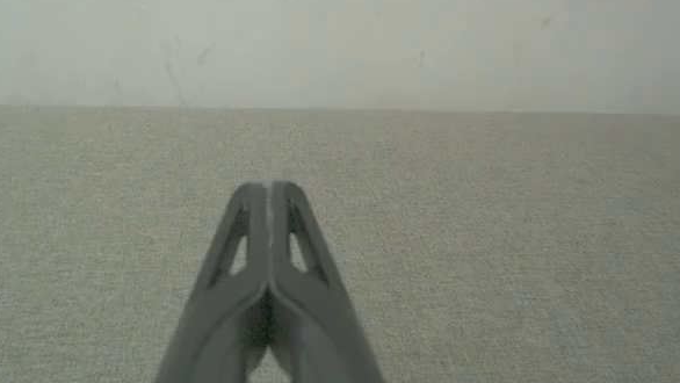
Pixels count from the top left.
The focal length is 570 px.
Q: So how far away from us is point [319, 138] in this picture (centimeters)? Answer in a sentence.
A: Measured from the camera, point [319, 138] is 41.3 cm away.
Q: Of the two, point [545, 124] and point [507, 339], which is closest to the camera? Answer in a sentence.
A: Of point [507, 339] and point [545, 124], the one nearer the lens is point [507, 339].
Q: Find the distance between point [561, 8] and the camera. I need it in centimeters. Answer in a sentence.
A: The photo places point [561, 8] at a depth of 59.1 cm.
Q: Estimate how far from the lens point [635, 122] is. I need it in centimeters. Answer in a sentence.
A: Point [635, 122] appears at a camera distance of 45.4 cm.
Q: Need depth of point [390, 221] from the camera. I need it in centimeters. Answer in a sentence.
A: Point [390, 221] sits 33.6 cm from the camera.
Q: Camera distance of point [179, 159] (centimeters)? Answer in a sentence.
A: The z-distance from the camera to point [179, 159] is 38.0 cm.
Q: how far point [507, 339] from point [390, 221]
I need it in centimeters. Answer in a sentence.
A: Measured in 3D, the distance from point [507, 339] to point [390, 221] is 9.1 cm.
